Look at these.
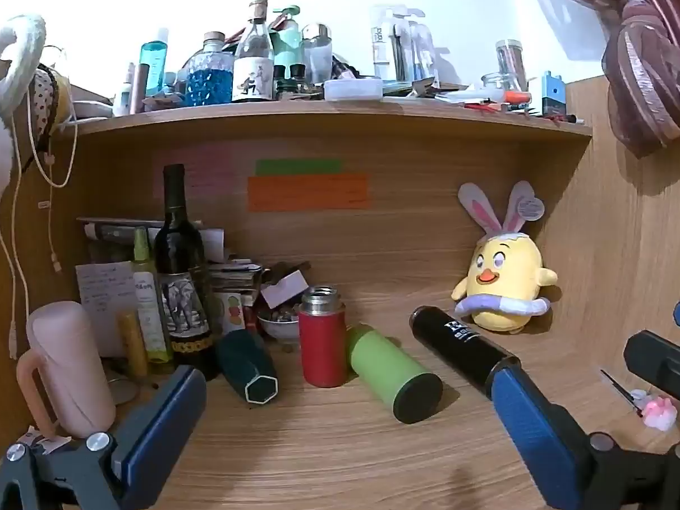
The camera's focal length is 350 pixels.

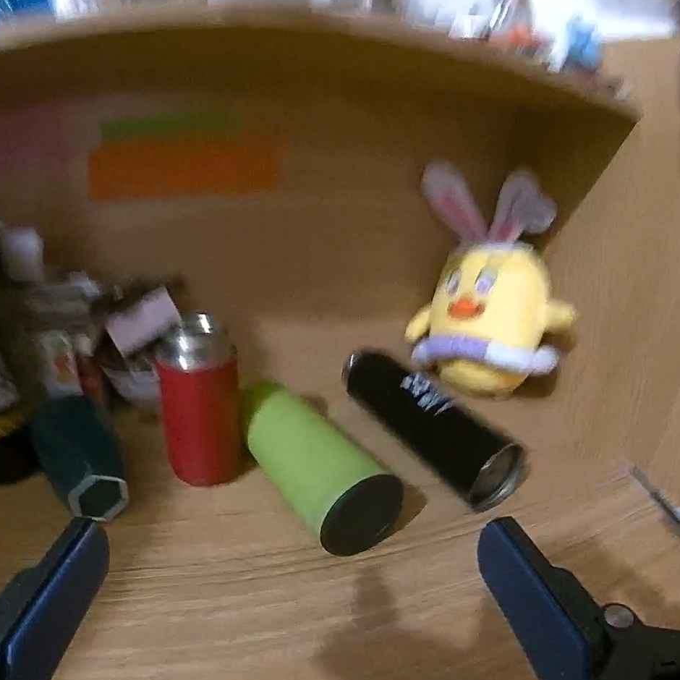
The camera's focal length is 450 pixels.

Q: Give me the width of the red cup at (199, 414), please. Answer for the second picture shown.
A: roughly 60 millimeters
